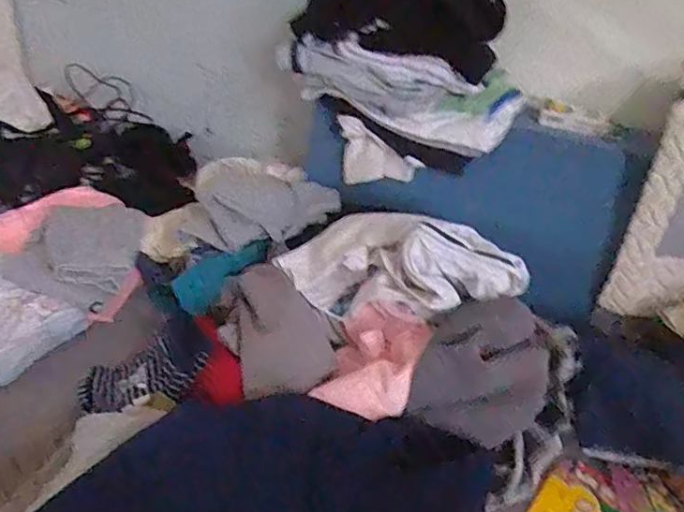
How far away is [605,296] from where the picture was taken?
85.4 cm

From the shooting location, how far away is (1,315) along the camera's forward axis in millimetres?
864

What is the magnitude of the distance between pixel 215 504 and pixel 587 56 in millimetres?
876

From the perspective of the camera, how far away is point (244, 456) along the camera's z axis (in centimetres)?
58.3

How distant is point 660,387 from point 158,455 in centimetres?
61.5

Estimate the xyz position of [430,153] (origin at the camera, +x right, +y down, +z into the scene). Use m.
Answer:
(0.148, -0.173, 0.928)

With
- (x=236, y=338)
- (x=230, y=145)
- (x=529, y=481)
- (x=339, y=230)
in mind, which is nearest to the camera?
(x=529, y=481)

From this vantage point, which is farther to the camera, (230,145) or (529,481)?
(230,145)

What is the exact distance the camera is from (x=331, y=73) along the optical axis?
35.49 inches

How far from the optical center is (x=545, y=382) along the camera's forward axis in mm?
673

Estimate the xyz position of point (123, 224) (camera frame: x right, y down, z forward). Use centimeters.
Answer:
(-39.5, -5.8, 100.6)

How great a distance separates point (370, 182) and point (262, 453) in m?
0.54

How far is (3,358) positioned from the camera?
32.35 inches

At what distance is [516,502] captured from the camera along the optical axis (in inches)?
25.93

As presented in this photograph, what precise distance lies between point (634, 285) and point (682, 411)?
8.48 inches

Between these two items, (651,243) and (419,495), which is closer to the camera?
(419,495)

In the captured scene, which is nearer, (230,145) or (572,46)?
(572,46)

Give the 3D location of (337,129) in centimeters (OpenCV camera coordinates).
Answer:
(-0.7, -22.2, 97.6)

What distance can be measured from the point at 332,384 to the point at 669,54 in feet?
2.54

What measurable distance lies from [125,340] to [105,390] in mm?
117

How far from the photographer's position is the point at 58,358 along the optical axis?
0.83 metres

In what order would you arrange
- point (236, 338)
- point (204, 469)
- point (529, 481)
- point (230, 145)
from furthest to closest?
point (230, 145) → point (236, 338) → point (529, 481) → point (204, 469)

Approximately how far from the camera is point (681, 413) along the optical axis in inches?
26.21
